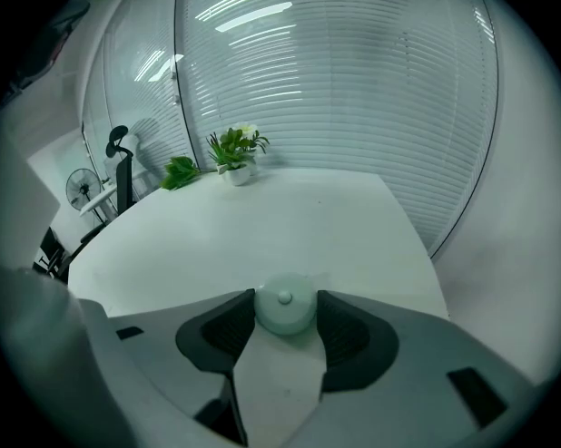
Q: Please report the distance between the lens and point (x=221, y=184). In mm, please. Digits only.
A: 367
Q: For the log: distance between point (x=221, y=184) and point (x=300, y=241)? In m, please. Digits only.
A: 0.309
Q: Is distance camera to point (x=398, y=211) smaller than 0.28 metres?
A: yes
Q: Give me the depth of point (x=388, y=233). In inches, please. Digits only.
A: 6.2
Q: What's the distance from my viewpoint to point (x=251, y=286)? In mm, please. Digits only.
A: 128
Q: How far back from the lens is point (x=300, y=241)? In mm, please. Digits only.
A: 167
